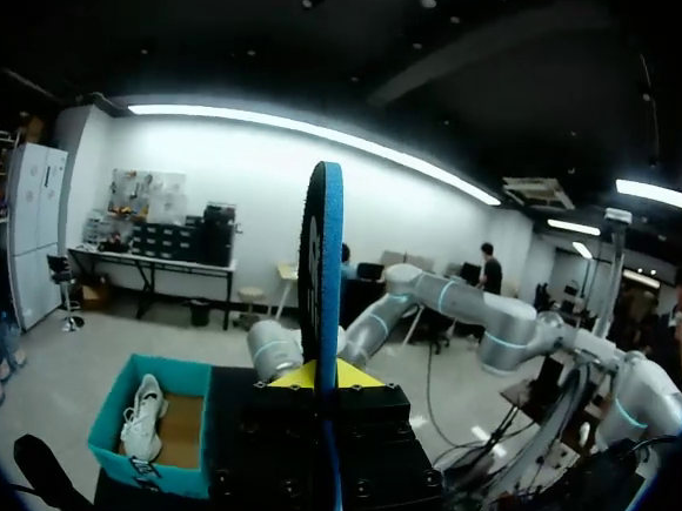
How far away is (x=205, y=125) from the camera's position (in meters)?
2.510

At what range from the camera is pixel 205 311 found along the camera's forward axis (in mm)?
2444

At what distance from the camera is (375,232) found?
3.563m

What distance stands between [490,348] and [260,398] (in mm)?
566

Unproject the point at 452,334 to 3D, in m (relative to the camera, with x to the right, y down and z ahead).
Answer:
(1.920, 1.325, 3.809)

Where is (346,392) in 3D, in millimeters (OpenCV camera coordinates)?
(2, 50, 81)

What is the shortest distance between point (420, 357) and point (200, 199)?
11.016 ft

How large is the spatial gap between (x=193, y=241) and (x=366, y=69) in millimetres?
2774

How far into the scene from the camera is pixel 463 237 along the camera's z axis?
13.961 feet

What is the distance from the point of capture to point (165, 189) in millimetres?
2399

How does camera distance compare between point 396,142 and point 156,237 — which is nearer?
point 156,237

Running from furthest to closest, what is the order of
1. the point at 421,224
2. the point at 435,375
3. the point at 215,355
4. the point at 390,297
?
the point at 421,224 > the point at 435,375 > the point at 215,355 > the point at 390,297

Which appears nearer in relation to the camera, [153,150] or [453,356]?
[153,150]

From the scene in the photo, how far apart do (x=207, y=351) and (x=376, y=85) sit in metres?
3.278

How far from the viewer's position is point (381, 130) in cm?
298.8

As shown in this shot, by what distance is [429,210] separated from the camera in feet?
12.709

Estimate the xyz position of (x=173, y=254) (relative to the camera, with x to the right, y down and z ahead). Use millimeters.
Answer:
(-1825, -32, 2273)

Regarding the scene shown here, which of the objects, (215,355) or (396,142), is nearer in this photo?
(215,355)

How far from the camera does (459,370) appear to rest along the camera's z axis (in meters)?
2.612

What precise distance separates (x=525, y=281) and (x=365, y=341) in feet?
18.476

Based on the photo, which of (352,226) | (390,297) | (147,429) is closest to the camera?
(147,429)

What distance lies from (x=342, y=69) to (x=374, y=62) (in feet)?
1.381

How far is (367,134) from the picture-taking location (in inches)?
110.98
